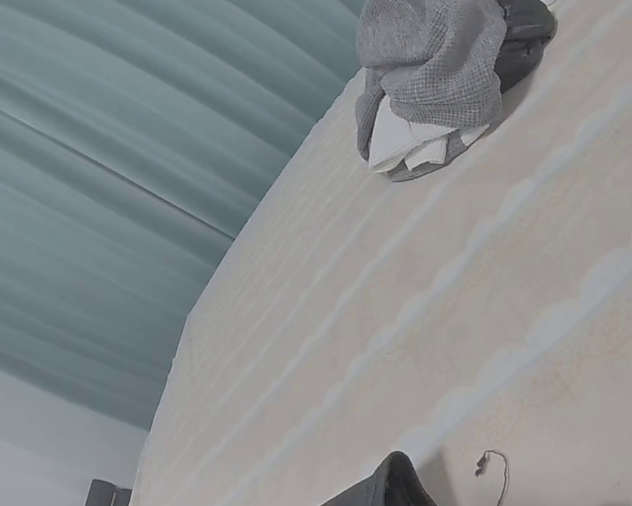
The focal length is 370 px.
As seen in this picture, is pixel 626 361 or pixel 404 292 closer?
pixel 626 361

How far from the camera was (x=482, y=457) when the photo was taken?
0.115 meters

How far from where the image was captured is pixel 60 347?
1936mm

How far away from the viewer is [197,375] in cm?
70.2

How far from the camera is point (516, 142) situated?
21.2cm

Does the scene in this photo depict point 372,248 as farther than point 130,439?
No

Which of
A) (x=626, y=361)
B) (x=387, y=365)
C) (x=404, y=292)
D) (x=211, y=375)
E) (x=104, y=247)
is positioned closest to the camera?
(x=626, y=361)

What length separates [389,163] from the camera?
313mm

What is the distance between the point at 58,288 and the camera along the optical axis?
1.754m

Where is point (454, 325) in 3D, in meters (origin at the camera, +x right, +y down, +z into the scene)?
(0.069, 0.034, 0.173)

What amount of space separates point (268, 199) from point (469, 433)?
3.488 feet

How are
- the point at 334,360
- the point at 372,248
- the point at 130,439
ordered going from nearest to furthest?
the point at 334,360 → the point at 372,248 → the point at 130,439

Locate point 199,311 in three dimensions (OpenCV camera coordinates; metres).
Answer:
(-0.395, 0.184, 1.235)

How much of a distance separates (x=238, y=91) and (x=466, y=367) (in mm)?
1431

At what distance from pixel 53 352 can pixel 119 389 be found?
0.462m

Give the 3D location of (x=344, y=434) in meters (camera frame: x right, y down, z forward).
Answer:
(0.015, 0.107, 0.201)

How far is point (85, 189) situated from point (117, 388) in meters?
1.259

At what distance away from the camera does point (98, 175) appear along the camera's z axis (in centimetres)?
150.8

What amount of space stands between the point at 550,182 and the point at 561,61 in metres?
0.123

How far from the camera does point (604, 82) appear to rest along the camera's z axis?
0.560 ft

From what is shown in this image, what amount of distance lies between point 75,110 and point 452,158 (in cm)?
161.5

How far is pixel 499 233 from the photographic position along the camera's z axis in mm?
181

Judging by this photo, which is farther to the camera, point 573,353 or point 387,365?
point 387,365
